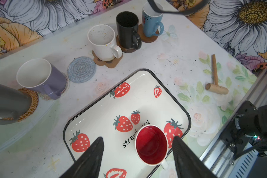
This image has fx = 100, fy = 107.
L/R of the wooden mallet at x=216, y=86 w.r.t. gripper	right
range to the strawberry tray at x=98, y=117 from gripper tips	28.0cm
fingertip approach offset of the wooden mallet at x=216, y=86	27.9cm
